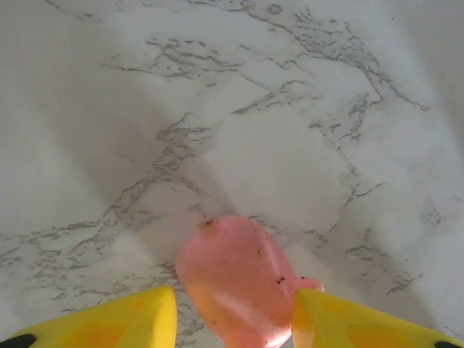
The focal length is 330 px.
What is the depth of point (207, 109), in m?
0.113
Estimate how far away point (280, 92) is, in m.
0.119
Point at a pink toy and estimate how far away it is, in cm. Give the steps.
Position in the image: (240, 281)
Edges: (189, 240), (290, 336)
Size in the image = sqrt((290 - 189)**2 + (336 - 240)**2) = 139 px
Physical size ~ 3.8 cm
Distance = focal length * physical size / size in the image = 330 * 3.8 / 139 = 9.0 cm
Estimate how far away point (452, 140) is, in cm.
13.4
